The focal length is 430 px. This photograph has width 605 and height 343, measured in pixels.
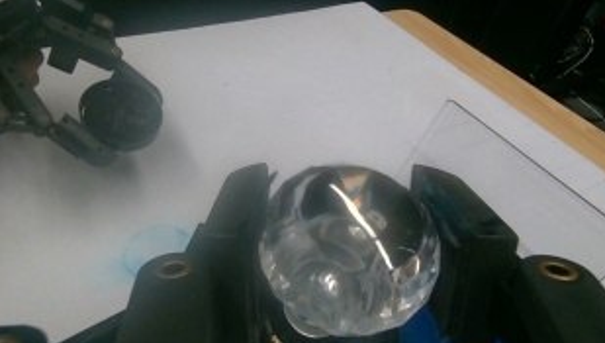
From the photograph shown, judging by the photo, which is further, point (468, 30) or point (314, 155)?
point (468, 30)

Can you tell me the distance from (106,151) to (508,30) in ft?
5.00

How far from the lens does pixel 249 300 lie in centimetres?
7.8

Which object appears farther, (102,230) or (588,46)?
(588,46)

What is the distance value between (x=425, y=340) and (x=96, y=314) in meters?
0.19

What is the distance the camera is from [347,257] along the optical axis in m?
0.08

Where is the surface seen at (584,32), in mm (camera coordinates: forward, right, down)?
(1671, 1104, -544)

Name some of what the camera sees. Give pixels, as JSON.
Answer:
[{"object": "clear faceted knob", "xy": [351, 247]}]

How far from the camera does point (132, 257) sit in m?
0.28

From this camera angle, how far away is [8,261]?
26.6 cm

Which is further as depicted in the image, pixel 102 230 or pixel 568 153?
pixel 568 153

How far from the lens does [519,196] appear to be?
0.26 meters

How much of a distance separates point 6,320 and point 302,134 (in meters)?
0.26

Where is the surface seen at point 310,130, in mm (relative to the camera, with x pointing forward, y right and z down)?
(395, 7, -38)

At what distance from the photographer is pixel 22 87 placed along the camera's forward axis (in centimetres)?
25.6

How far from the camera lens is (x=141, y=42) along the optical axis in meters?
0.48

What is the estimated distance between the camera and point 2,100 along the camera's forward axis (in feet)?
0.84

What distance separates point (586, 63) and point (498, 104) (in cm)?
164.7
